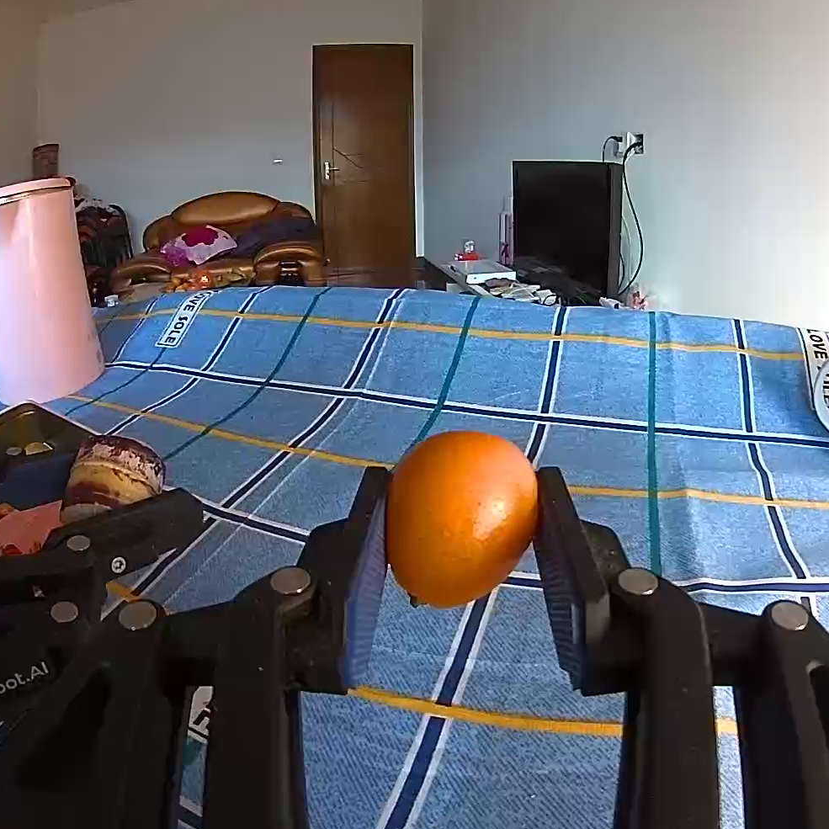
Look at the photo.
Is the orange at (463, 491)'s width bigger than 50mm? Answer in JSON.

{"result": false}

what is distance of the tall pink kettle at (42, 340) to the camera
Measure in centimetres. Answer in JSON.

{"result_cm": 38.2}

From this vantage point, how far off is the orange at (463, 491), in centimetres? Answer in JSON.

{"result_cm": 9.9}

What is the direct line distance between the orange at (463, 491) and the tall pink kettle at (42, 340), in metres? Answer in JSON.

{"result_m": 0.493}

